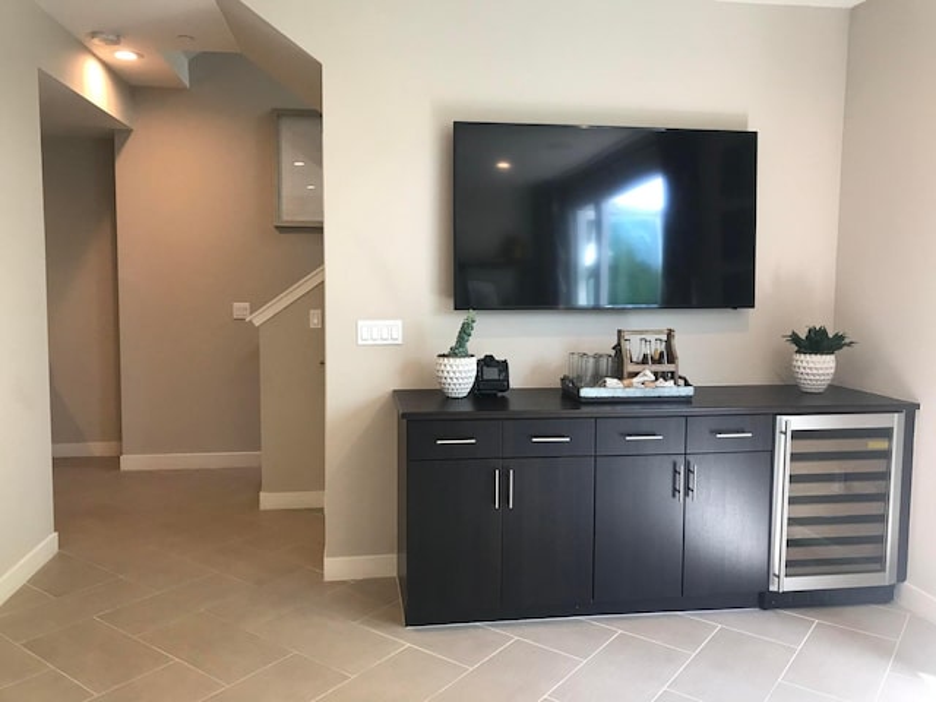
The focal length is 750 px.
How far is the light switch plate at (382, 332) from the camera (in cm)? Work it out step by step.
Endpoints: (356, 333), (403, 333)
Real span ~ 21.0 cm
Span in pixels = 403 - 356 = 47 px
Distance from the camera = focal length * real span / span in pixels = 750 * 21.0 / 47 = 335.1 cm
